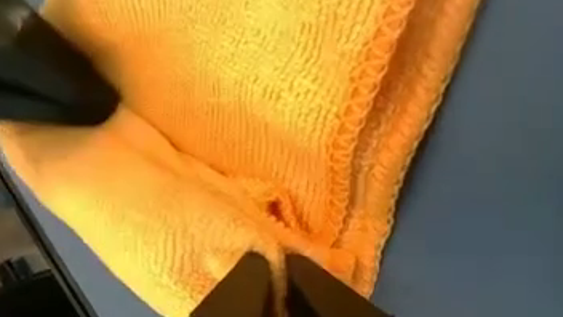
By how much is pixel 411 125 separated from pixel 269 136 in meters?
0.03

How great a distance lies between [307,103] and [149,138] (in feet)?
0.19

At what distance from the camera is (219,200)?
0.13 m

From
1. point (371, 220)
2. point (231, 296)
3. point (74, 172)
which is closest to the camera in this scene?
point (231, 296)

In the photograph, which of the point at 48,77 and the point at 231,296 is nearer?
the point at 231,296

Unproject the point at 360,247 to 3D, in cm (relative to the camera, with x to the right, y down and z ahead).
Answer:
(1.7, 2.0, 11.6)

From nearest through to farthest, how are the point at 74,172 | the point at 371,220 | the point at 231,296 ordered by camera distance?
the point at 231,296, the point at 371,220, the point at 74,172

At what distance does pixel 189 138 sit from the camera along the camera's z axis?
14.2 centimetres

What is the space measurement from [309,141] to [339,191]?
0.041ft

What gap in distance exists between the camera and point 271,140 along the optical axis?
12.3 centimetres

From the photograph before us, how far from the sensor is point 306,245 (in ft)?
0.39

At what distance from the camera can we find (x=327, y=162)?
0.11 meters

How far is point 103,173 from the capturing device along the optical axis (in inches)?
5.93

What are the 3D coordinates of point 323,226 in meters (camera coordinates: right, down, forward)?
(0.009, 0.015, 0.119)

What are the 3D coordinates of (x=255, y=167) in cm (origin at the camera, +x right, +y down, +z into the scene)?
(-0.7, 0.2, 12.8)

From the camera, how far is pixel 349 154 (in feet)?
0.36

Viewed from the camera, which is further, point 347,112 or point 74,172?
point 74,172

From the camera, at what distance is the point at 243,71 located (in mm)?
124

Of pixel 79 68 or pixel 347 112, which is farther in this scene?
pixel 79 68

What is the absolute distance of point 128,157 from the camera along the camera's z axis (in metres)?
0.15

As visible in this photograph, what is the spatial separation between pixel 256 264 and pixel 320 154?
3.0 cm
